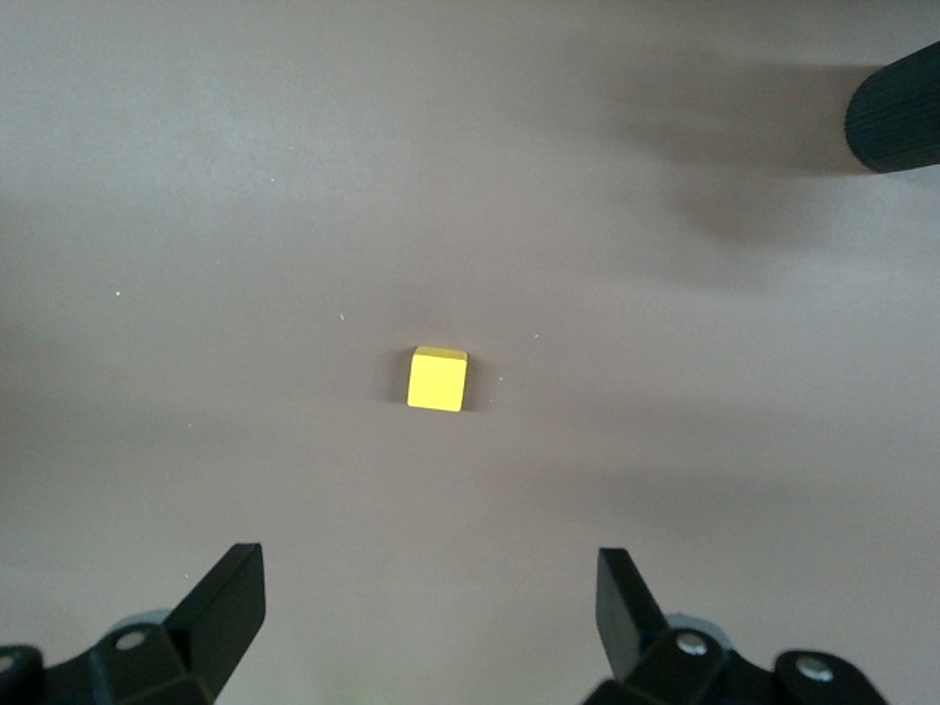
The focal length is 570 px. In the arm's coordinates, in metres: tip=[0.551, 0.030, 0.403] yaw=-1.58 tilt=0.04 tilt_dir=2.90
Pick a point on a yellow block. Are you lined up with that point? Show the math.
Yellow block: at (438, 370)
Where the gripper would land: (461, 362)
Error right in the image ~ -0.020 m
Error up in the image ~ -0.007 m
Image right, in the arm's axes = (cos(yaw), sin(yaw)) = (cos(-1.58), sin(-1.58)) = (-0.009, -1.000)
Image up, in the arm's axes = (-sin(yaw), cos(yaw)) = (1.000, -0.009)
Move = error right * image right + error up * image up = -0.020 * (-0.009, -1.000) + (-0.007) * (1.000, -0.009) = (-0.007, 0.020) m
Goal = tip + move = (0.551, 0.030) + (-0.007, 0.020) = (0.544, 0.050) m
Distance to move = sqrt((-0.007)**2 + 0.020**2) = 0.021 m
Lined up (within 0.02 m)? 0.021 >= 0.02, so no
